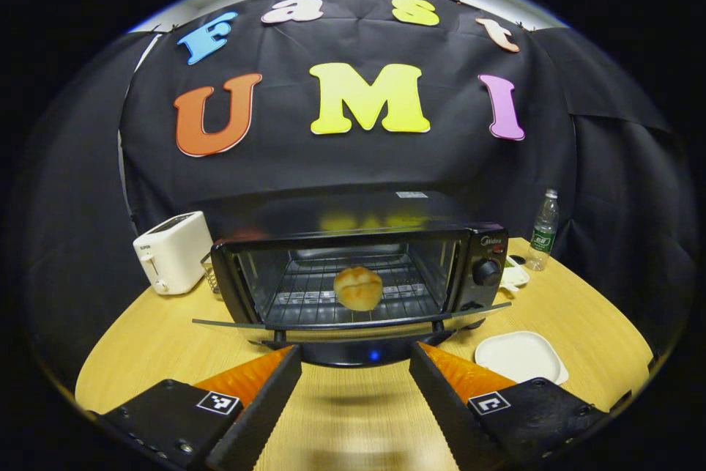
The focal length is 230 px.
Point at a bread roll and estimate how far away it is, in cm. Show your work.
Location: (357, 282)
Endpoints: (334, 288), (381, 288)
Apparent size = 381 - 334 = 47 px
Actual size ≈ 5.9 cm
Distance = focal length * actual size / apparent size = 230 * 5.9 / 47 = 28.9 cm
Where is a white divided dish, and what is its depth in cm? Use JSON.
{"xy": [517, 353], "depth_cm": 24.0}
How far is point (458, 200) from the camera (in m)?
0.625
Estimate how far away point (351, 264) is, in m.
0.421
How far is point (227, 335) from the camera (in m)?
0.306
